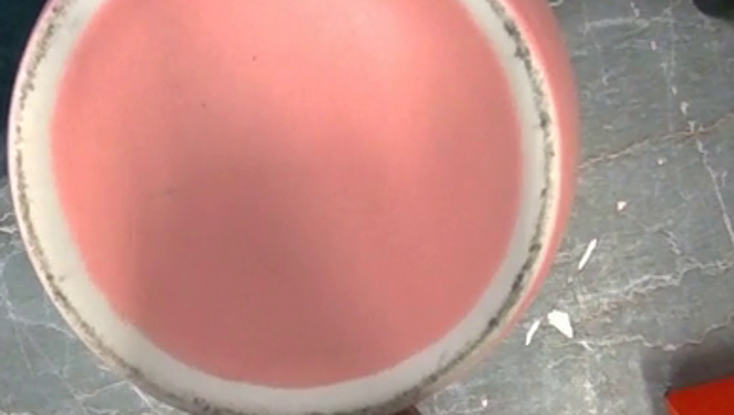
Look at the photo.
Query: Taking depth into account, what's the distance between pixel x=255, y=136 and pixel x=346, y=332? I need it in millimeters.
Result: 22 mm
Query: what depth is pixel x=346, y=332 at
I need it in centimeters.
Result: 8.5 cm
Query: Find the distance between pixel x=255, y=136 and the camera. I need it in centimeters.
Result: 8.2 cm
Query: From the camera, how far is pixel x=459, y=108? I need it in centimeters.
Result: 8.1 cm
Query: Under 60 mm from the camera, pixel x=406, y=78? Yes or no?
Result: No
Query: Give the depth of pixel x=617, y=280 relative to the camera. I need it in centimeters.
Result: 19.1 cm
